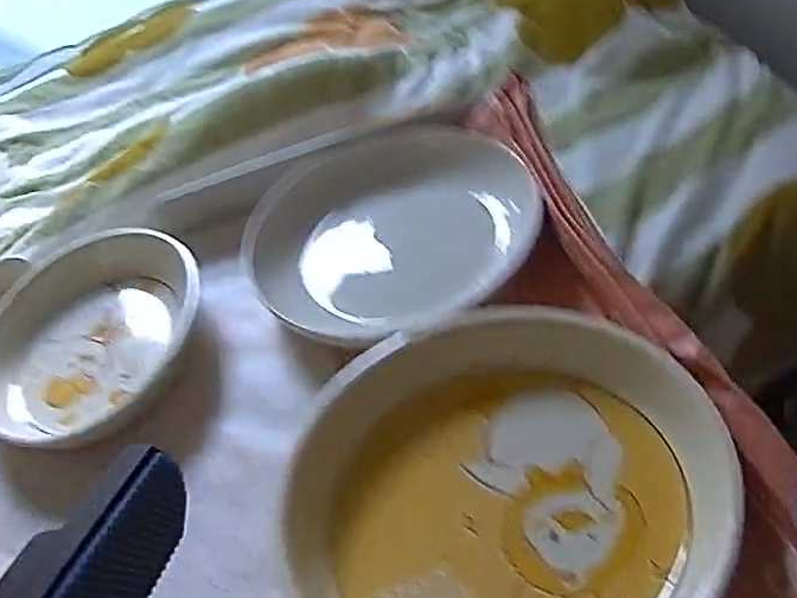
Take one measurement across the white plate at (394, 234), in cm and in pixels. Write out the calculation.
Physical span ≈ 18.4 cm
Edge pixels: (250, 276), (540, 189)
Apparent span = √((540 - 250)² + (276 - 189)²) = 303 px
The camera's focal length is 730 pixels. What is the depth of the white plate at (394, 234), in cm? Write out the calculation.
Depth = focal length · physical span / apparent span = 730 · 18.4 / 303 = 44.3 cm
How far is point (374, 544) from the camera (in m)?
0.306
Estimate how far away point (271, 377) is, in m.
0.393
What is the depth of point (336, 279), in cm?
44.1
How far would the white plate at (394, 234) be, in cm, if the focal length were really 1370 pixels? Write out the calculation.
Depth = focal length · physical span / apparent span = 1370 · 18.4 / 303 = 83.2 cm
